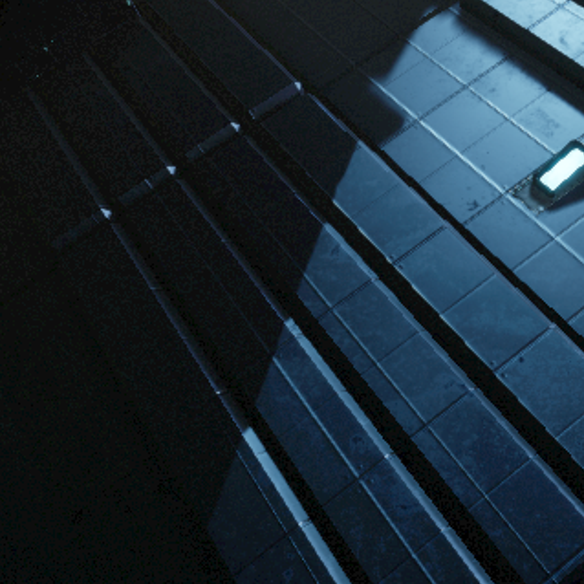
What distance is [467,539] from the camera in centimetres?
466

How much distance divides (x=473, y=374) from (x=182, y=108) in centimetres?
501

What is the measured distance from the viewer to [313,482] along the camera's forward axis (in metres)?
5.05

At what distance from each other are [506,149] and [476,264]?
1656mm

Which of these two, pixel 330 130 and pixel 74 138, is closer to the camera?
pixel 330 130

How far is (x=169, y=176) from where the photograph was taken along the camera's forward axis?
291 inches

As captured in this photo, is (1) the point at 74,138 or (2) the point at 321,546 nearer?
(2) the point at 321,546

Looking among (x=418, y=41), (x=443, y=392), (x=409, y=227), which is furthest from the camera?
(x=418, y=41)

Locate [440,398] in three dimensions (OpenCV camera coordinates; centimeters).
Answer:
(134, 95, 506)

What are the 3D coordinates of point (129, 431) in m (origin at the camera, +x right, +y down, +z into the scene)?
(-1.59, 1.40, 6.05)

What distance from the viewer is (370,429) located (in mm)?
5166

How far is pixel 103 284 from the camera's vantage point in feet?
22.2

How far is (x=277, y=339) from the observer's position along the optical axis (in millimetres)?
5815

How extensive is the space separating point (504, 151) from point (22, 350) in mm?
5804

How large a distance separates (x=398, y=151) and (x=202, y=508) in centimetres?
437

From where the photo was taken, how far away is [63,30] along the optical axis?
8.50 m

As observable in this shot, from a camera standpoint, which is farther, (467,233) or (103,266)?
(103,266)

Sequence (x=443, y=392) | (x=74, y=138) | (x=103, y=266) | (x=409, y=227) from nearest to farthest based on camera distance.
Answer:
(x=443, y=392)
(x=409, y=227)
(x=103, y=266)
(x=74, y=138)

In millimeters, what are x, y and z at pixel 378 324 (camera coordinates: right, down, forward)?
(850, 323, 5574)

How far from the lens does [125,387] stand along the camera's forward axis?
6110 mm

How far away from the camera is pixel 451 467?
4762 millimetres

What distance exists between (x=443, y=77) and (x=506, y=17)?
106 centimetres

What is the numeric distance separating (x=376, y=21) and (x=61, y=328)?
219 inches
